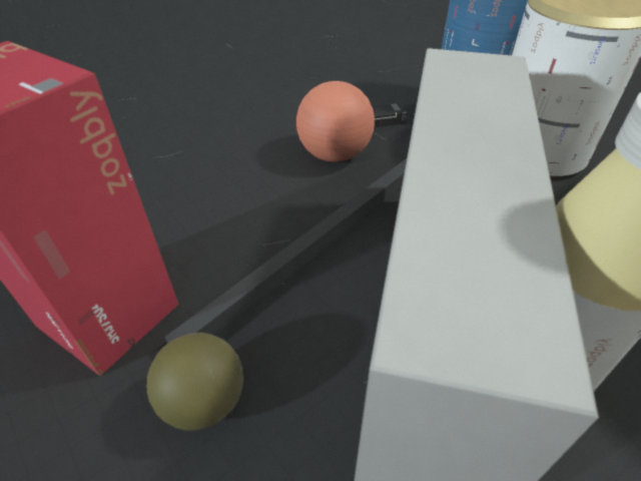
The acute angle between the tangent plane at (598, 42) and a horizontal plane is 90 deg.
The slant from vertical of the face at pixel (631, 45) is 0 deg.
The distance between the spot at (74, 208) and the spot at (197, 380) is 80 millimetres.
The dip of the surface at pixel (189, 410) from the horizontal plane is 64 deg.
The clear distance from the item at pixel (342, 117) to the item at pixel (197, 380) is 162 millimetres.
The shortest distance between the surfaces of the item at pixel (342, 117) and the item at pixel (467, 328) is 44 millimetres.
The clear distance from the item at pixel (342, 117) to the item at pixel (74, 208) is 141 millimetres.
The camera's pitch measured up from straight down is 46 deg.
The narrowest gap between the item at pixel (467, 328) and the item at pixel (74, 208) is 110 millimetres.
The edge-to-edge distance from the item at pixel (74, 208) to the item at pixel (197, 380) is 31 millimetres.
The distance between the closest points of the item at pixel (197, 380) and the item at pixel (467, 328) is 54 millimetres.
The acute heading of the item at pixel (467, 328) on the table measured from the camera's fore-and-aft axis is 14 deg.
